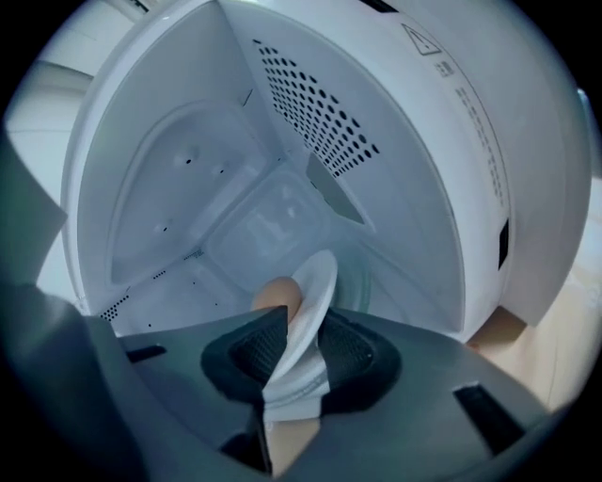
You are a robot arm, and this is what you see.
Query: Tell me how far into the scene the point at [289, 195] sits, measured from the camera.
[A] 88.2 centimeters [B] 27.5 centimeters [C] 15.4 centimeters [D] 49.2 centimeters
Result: B
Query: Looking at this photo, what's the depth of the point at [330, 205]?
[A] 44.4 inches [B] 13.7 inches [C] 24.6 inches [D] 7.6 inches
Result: D
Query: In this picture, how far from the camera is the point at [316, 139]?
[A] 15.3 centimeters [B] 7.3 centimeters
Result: B
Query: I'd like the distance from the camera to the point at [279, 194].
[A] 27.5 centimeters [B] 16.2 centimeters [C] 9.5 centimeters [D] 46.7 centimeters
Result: A
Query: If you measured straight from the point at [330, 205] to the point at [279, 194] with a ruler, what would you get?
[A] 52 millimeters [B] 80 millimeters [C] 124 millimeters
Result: C
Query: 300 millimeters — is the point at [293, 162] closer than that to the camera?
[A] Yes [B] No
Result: A
